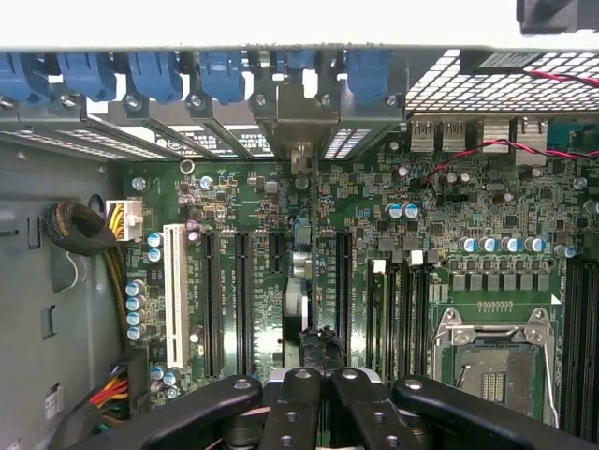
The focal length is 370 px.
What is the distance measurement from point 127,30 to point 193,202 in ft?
0.509

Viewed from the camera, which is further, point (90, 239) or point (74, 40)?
point (90, 239)

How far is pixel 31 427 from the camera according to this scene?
160mm

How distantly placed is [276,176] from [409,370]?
0.146 meters

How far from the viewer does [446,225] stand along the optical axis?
226 mm

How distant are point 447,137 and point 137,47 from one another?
177 mm

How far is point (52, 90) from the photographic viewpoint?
113mm

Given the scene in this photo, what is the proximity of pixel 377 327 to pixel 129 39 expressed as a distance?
0.662 ft

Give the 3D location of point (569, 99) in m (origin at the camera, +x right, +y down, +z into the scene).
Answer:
(0.125, -0.059, 0.168)

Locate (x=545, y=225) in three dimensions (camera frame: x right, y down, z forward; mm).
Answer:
(152, -2, 226)

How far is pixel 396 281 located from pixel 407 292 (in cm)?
1.0

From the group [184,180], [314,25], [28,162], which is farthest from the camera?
[184,180]

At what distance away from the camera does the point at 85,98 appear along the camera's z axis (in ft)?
0.383

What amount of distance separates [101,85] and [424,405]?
12.3 centimetres

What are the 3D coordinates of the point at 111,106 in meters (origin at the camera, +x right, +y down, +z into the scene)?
(-0.062, -0.040, 0.121)

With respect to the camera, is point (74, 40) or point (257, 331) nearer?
point (74, 40)

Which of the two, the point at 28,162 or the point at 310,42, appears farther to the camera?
the point at 28,162

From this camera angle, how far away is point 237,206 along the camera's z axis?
0.226m

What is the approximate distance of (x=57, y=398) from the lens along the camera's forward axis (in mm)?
177

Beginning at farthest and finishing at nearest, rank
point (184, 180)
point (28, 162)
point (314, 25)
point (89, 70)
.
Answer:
point (184, 180), point (28, 162), point (89, 70), point (314, 25)

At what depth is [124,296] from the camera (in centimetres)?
22.7

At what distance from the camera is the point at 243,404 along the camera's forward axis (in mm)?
90

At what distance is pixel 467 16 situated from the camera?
7.4 cm
